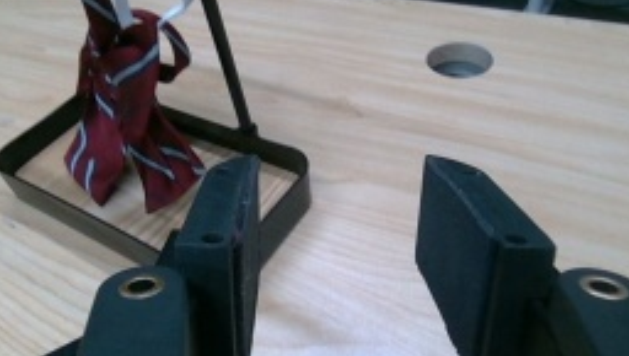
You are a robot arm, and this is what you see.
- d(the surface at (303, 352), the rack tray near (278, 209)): 7.5 cm
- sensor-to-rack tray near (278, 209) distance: 28.6 cm
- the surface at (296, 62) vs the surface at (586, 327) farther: the surface at (296, 62)
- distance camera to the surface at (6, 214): 34.3 cm
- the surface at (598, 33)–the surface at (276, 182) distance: 28.6 cm
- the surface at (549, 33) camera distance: 42.7 cm
